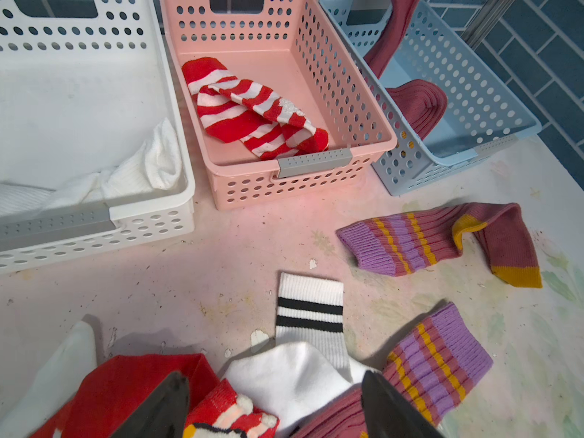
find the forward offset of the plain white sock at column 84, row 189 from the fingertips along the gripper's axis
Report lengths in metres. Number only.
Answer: 0.173
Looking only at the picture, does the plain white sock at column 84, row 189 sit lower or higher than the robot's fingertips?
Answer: higher
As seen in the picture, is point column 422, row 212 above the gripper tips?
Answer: yes
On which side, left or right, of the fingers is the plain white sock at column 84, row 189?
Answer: left
